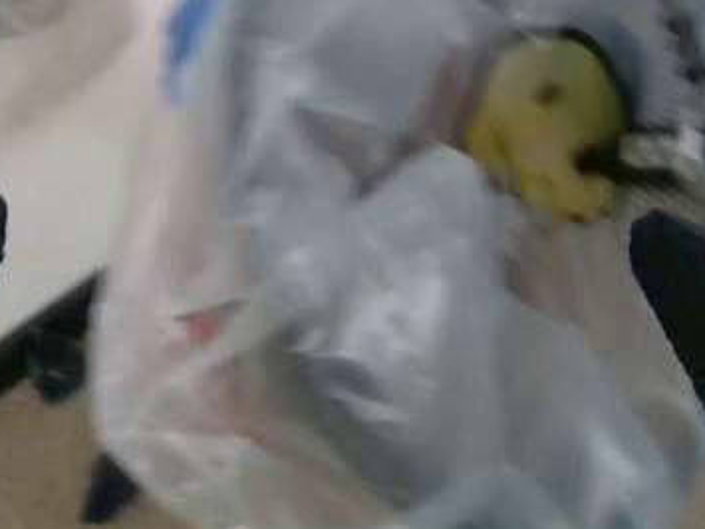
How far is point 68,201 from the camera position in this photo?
1.799ft

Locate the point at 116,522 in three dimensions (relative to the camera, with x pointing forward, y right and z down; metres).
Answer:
(0.547, -0.203, 0.166)

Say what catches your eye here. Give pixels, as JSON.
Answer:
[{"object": "crumpled bag", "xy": [406, 309]}]

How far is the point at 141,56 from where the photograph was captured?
0.536 m

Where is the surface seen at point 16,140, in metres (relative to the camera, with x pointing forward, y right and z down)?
(0.478, -0.265, -0.073)

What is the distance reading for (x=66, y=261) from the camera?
57.9 cm

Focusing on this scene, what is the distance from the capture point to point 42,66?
460 mm

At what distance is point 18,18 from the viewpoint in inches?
16.70

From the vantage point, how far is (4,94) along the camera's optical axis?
44.7 centimetres

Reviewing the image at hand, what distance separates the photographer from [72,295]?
60.3 cm

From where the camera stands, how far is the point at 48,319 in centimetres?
58.9
